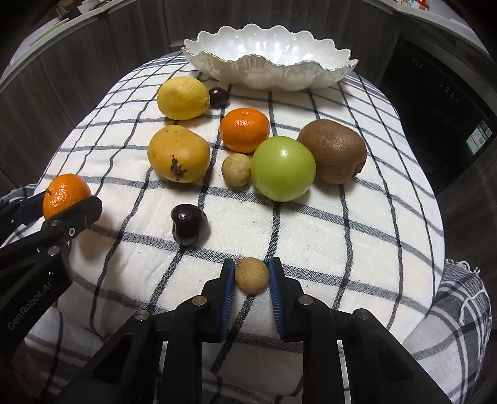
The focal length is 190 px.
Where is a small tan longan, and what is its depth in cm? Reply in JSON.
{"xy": [252, 275], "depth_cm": 11.1}
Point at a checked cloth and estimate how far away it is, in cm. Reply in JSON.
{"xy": [342, 249], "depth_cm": 13.9}
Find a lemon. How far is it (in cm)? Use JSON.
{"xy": [182, 98], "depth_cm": 16.4}
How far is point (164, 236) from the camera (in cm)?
13.8
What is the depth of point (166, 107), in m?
0.170
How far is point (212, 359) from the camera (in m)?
0.101
